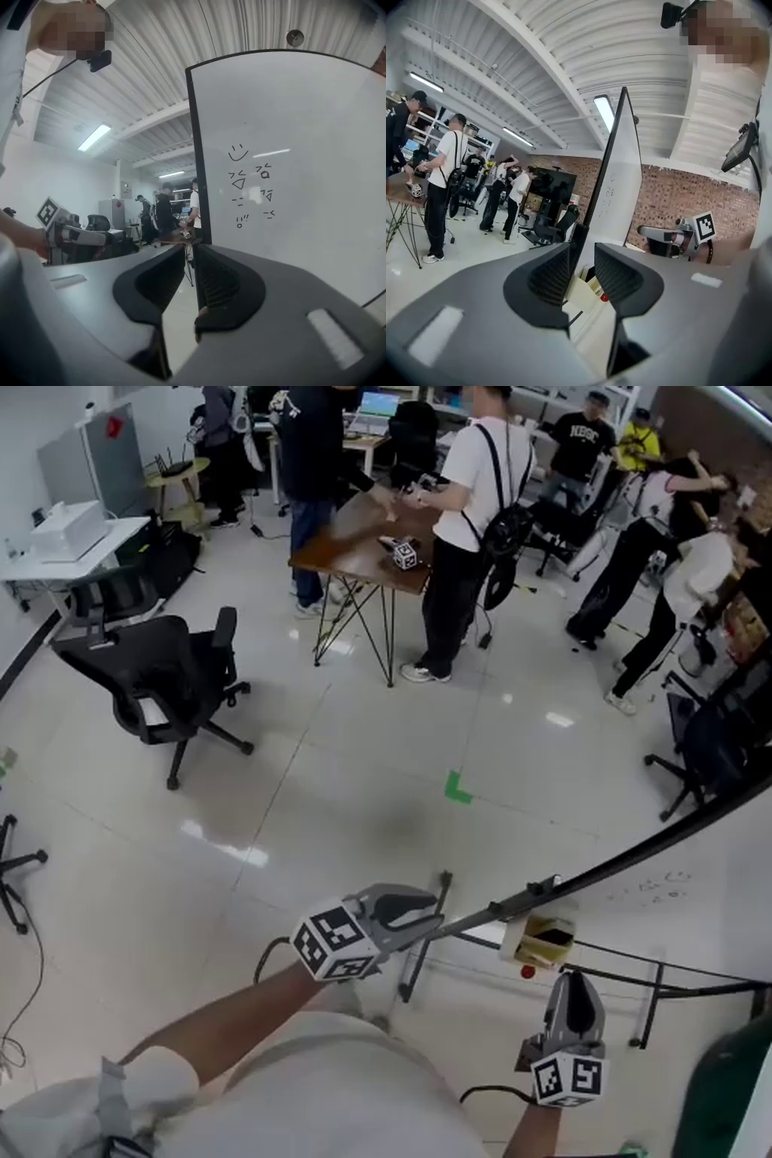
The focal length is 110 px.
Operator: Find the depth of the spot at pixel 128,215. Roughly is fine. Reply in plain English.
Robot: It's roughly 3.4 m from the lens.
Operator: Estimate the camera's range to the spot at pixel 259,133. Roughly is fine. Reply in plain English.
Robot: The camera is 0.2 m from the spot at pixel 259,133.
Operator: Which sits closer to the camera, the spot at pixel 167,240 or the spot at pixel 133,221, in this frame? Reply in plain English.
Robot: That would be the spot at pixel 167,240.
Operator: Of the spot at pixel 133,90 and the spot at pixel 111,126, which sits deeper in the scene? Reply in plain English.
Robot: That's the spot at pixel 111,126.
